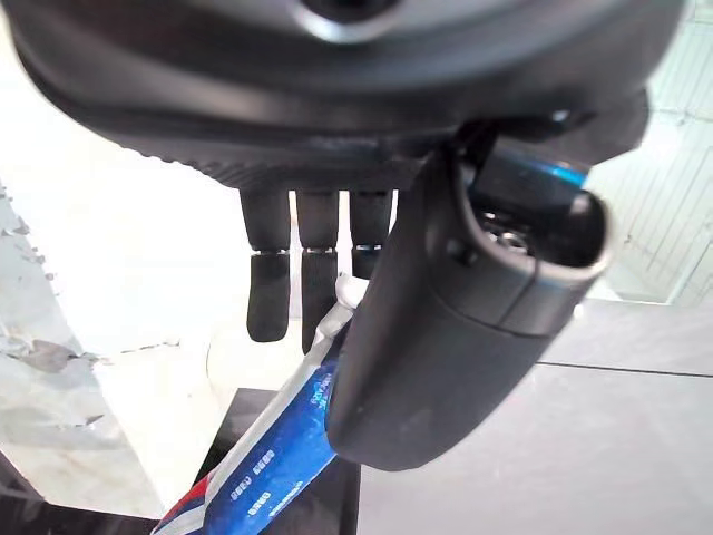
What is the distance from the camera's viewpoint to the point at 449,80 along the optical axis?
44 mm

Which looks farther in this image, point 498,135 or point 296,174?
point 296,174

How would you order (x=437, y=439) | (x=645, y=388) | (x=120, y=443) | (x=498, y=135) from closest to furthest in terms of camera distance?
1. (x=498, y=135)
2. (x=437, y=439)
3. (x=120, y=443)
4. (x=645, y=388)

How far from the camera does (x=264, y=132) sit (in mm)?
51

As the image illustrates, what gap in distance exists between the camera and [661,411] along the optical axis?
718 millimetres

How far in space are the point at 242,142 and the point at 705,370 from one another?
1.018 metres

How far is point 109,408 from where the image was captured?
10.95 inches

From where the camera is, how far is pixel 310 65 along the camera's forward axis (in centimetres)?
4.4

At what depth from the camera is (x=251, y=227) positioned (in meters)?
0.139

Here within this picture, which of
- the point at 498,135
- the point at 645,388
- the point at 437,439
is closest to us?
the point at 498,135

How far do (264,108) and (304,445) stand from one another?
0.103 metres

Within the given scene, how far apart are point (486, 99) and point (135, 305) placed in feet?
1.103

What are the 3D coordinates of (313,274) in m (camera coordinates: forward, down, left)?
(0.148, -0.002, 0.019)

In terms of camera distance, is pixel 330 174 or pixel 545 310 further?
pixel 330 174

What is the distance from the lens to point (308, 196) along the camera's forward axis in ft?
0.426

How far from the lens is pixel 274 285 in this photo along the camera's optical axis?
150mm

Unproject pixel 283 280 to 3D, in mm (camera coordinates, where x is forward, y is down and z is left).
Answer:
(151, 1, 33)

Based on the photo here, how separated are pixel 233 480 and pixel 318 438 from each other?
0.045 metres

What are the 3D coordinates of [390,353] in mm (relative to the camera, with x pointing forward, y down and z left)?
(65, 14, -6)

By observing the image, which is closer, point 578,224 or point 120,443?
point 578,224

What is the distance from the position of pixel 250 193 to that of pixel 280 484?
4.15 inches

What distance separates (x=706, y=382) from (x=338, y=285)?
3.198 ft

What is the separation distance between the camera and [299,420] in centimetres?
11.1
